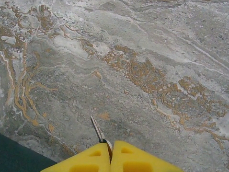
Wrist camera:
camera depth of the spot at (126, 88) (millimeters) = 173
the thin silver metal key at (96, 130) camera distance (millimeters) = 161
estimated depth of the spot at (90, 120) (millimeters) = 165
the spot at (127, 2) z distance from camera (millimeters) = 195
